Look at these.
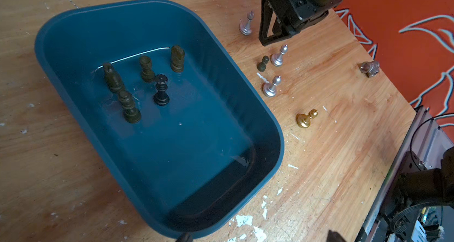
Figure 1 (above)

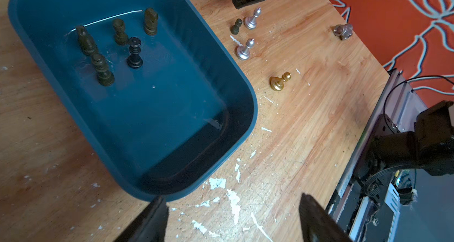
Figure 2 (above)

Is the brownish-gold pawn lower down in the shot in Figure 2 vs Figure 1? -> no
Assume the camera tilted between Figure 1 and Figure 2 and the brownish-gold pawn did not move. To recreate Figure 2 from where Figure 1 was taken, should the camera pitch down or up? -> down
